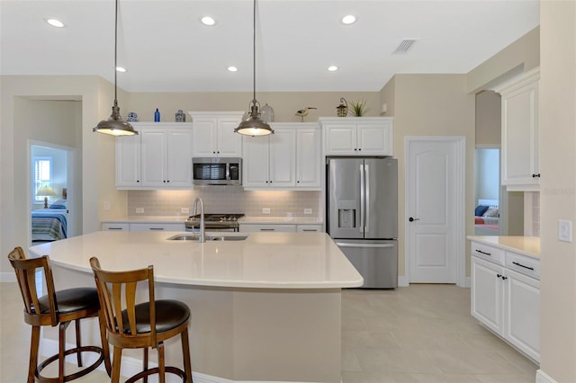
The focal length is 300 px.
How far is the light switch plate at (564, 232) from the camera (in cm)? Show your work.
Edges: (565, 219), (565, 241)
Actual size ~ 14.0 cm
Size in pixels = 241 - 219 = 22 px
Depth = focal length * actual size / size in pixels = 300 * 14.0 / 22 = 190.9 cm
